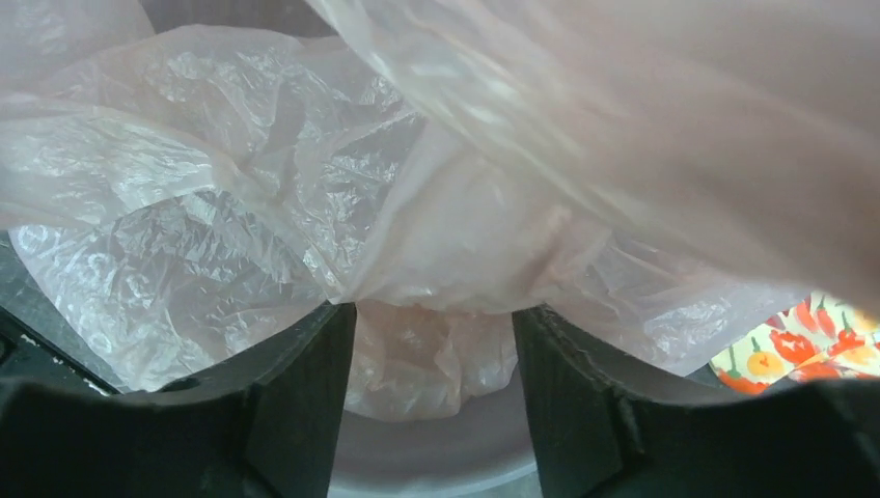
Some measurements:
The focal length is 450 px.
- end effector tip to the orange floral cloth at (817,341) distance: 434 mm
